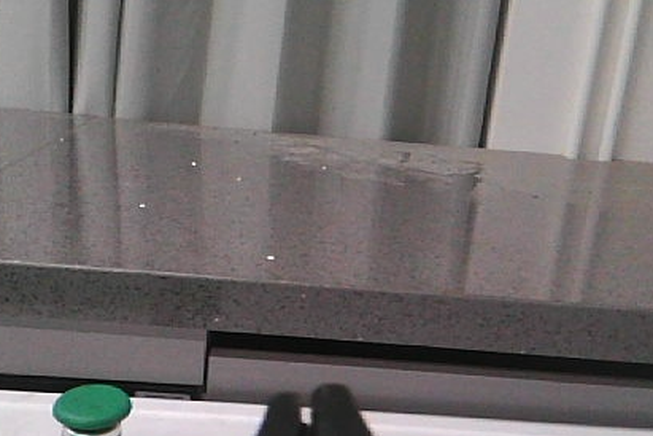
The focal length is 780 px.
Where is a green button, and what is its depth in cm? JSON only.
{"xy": [89, 408], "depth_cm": 39.6}
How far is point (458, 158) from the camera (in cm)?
105.3
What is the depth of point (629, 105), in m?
1.13
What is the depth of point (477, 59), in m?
1.13
